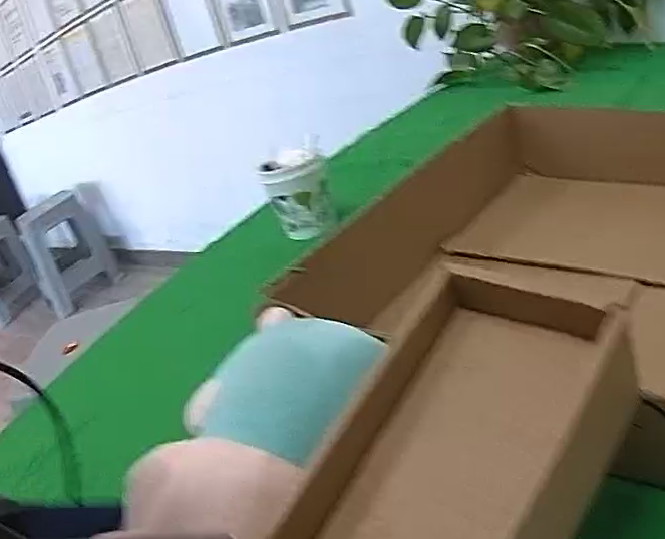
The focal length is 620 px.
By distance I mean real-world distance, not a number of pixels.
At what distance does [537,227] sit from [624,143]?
0.449 ft

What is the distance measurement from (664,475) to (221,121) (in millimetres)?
2105

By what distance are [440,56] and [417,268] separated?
3.841 feet

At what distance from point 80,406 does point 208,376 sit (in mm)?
141

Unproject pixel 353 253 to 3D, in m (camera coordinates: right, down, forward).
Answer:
(0.016, -0.012, 0.466)

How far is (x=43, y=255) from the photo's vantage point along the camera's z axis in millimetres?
2855

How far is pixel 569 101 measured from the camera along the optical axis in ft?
2.79

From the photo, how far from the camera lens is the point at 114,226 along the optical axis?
3116 mm

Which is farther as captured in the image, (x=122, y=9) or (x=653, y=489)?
(x=122, y=9)

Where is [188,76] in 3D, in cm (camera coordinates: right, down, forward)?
(-54.8, -72.2, 216.7)

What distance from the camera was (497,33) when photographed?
1073 millimetres

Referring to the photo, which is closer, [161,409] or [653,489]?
[653,489]

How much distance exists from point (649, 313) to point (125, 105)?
2.52 m

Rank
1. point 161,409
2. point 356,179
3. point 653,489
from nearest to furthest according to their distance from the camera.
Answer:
point 653,489 < point 161,409 < point 356,179

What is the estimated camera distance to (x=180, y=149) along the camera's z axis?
2.42 metres

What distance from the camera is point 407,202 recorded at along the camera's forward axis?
0.51 metres

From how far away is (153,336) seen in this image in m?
0.59

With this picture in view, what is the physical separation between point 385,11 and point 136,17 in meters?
1.13

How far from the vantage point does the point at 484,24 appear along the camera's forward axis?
41.13 inches

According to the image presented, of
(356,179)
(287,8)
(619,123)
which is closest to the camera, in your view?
(619,123)

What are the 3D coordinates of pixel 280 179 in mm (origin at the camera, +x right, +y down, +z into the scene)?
(-57, -97, 658)

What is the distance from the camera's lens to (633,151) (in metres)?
0.54
